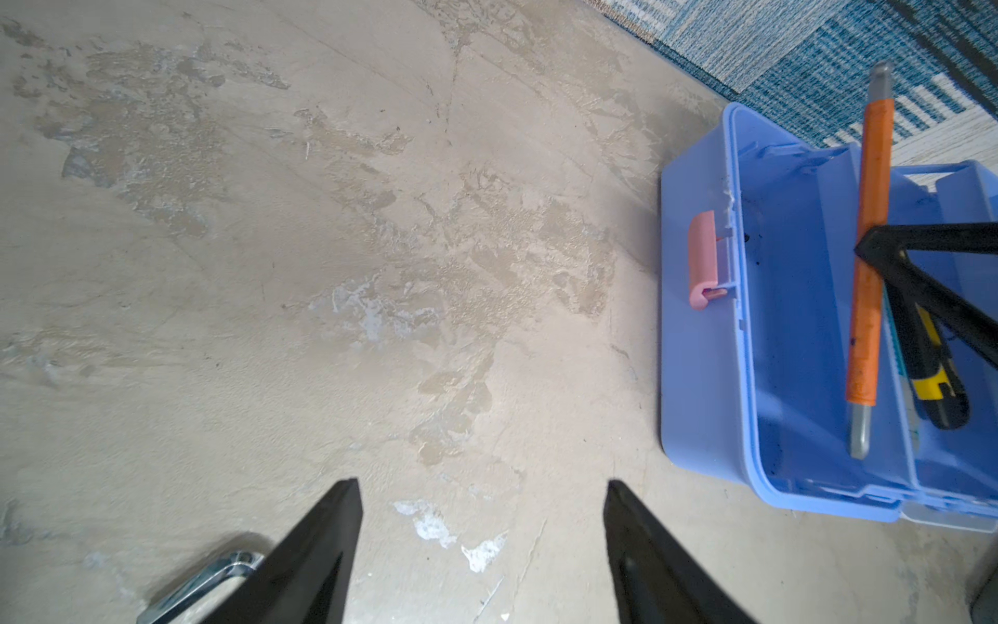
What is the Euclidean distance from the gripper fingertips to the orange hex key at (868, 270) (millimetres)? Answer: 254 millimeters
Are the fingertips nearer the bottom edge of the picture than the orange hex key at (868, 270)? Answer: yes
